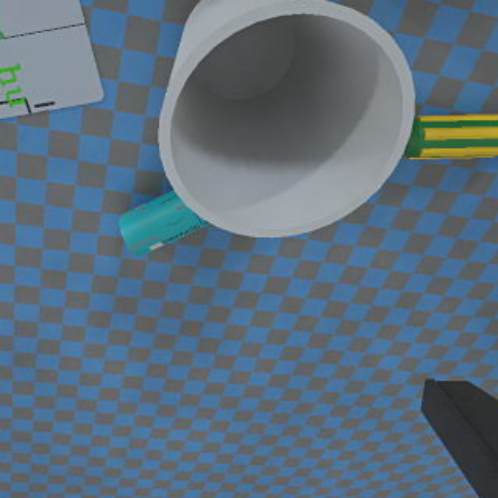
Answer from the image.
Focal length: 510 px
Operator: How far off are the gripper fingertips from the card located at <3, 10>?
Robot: 16.0 centimetres.
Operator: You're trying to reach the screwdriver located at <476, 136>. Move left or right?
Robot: Right.
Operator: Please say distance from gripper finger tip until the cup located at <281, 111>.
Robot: 13.2 centimetres.
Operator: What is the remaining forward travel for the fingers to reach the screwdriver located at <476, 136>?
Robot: 13.6 centimetres.
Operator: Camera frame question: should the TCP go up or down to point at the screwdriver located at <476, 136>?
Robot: Up.
